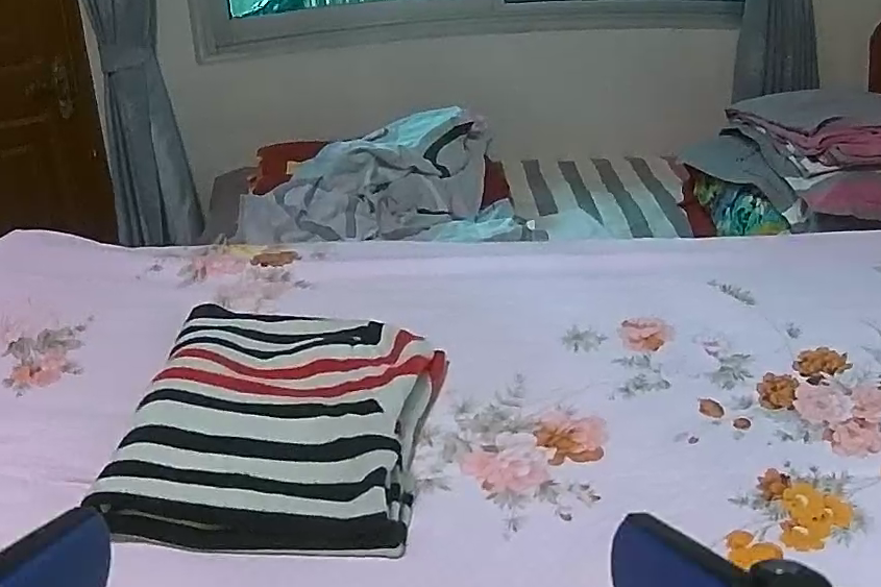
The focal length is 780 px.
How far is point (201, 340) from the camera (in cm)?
69.6
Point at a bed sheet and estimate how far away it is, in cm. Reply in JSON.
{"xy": [812, 399], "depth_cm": 58.1}
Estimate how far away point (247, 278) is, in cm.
89.6
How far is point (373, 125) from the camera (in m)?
2.20
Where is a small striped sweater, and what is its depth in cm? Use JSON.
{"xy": [274, 433], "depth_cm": 57.5}
